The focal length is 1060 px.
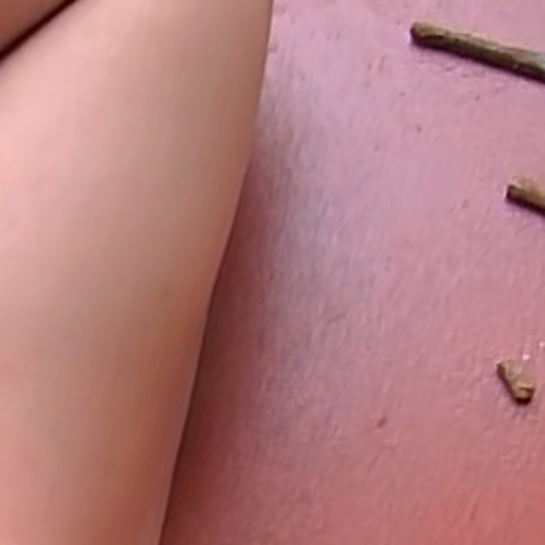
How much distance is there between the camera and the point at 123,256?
292 mm

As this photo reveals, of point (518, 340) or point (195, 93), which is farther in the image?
point (518, 340)

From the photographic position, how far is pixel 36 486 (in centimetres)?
28.8

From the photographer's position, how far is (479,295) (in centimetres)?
39.0

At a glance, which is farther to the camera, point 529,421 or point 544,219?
point 544,219

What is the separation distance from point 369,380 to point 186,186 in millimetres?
110

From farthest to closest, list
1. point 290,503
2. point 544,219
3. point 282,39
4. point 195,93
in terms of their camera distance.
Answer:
point 282,39, point 544,219, point 290,503, point 195,93

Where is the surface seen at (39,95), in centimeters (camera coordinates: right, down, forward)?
(-6.5, -4.9, 29.9)

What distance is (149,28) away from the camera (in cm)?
30.4

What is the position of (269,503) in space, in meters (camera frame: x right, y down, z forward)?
(-0.001, 0.079, 0.360)

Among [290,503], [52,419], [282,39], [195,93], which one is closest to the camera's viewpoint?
[52,419]

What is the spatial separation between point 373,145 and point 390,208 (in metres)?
0.031

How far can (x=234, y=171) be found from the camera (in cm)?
32.6

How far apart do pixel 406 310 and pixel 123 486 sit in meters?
0.135

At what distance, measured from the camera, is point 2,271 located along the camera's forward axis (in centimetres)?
27.5

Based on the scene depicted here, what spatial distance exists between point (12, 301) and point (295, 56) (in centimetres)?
21.4

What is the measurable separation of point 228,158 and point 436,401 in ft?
0.381

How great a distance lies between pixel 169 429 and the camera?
0.297 meters

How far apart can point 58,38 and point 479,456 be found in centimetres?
19.2

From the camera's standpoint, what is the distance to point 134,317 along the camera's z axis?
0.955 feet

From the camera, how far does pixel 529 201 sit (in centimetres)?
40.4

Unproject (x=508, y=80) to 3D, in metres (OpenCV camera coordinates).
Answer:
(0.098, -0.080, 0.441)

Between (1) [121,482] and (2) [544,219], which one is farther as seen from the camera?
(2) [544,219]
